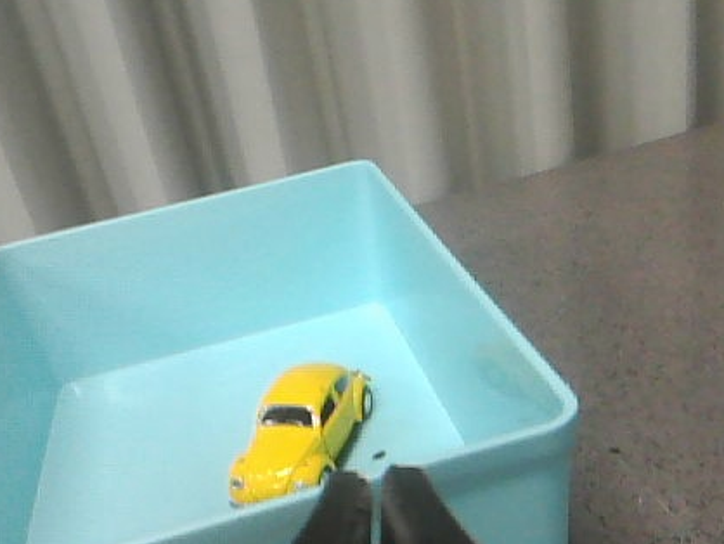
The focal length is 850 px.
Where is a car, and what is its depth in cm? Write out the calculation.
Position in the image: (310, 411)
Edge pixels: (259, 413), (334, 462)
Apparent size = √((334 − 259)² + (462 − 413)²) = 90 px
True size ≈ 4.4 cm
Distance from the camera = focal length × true size ÷ apparent size = 850 × 4.4 ÷ 90 = 41.6 cm
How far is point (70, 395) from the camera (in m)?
0.533
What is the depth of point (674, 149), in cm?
75.9
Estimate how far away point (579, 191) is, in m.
0.711
